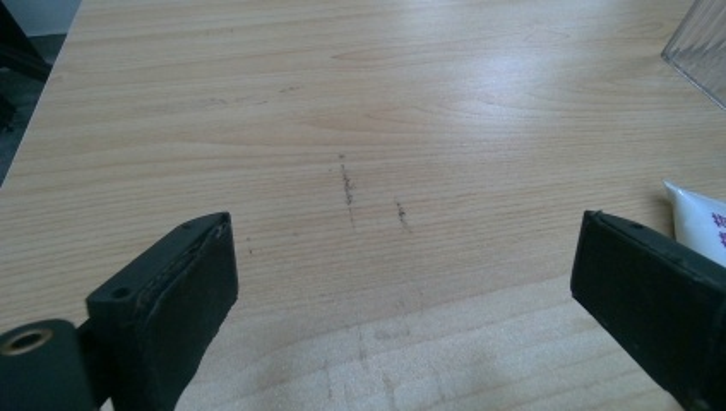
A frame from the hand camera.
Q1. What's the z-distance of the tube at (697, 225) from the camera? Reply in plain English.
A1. The depth is 13.8 centimeters.

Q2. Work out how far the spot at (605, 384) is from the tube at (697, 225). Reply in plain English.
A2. Looks like 7.2 centimeters.

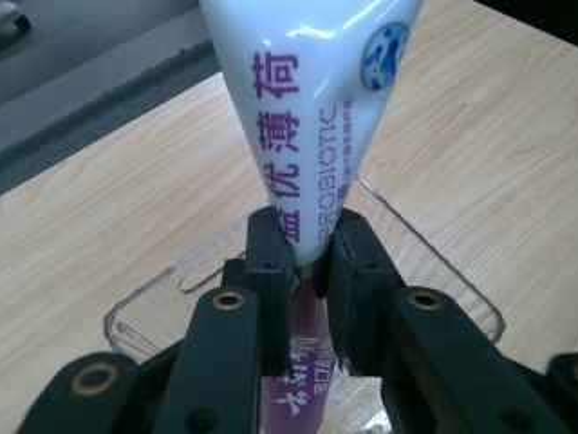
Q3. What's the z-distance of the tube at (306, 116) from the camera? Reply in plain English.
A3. The depth is 7.2 centimeters.

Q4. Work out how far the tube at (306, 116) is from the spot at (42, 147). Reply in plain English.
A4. Looks like 132.0 centimeters.

